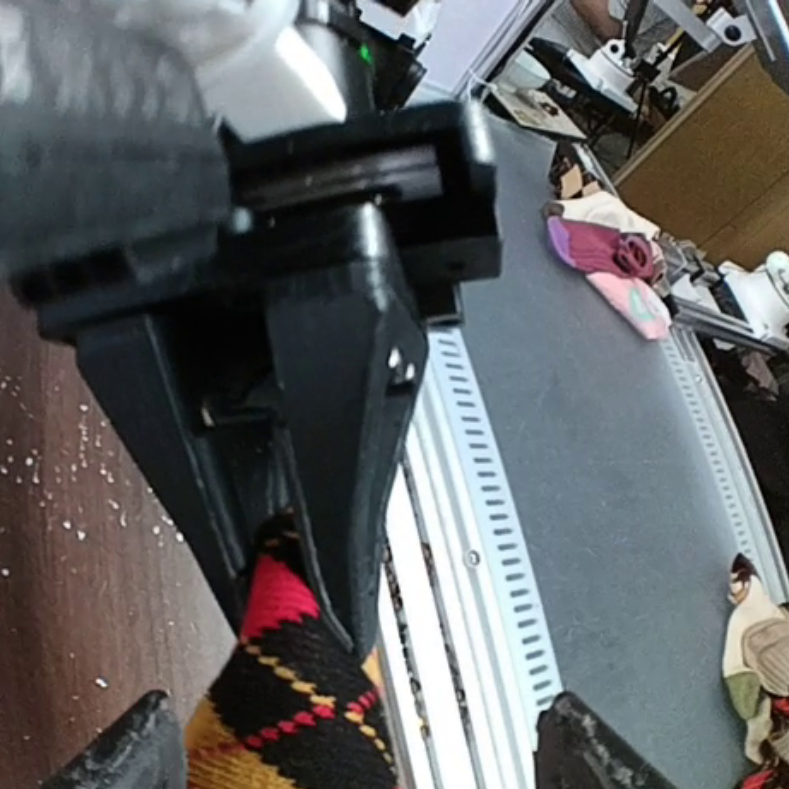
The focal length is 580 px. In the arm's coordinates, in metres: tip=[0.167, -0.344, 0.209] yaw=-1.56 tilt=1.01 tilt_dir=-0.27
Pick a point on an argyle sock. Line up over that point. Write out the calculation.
Argyle sock: at (290, 743)
Where the gripper would land: (360, 727)
Offset right in the image ≈ -0.012 m
Offset up in the image ≈ -0.004 m
Image right, in the arm's axes = (cos(yaw), sin(yaw)) = (cos(-1.56), sin(-1.56)) = (0.011, -1.000)
Image up, in the arm's axes = (-sin(yaw), cos(yaw)) = (1.000, 0.011)
Move = offset right × image right + offset up × image up = -0.012 × (0.011, -1.000) + (-0.004) × (1.000, 0.011) = (-0.004, 0.012) m
Target = tip + move = (0.167, -0.344) + (-0.004, 0.012) = (0.163, -0.332) m
Distance to move = √((-0.004)² + 0.012²) = 0.013 m
Lined up before the move (within 0.02 m)? 0.013 < 0.02, so yes
